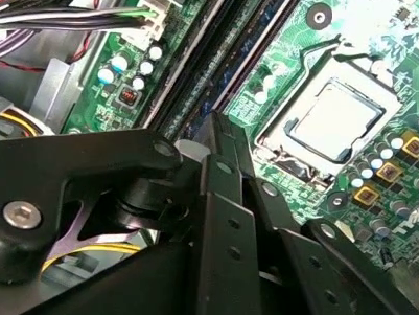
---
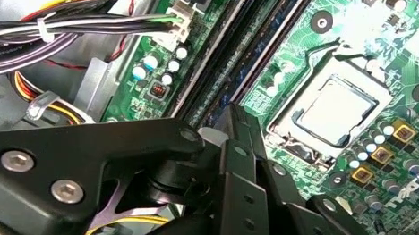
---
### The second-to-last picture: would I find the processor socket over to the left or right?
Right.

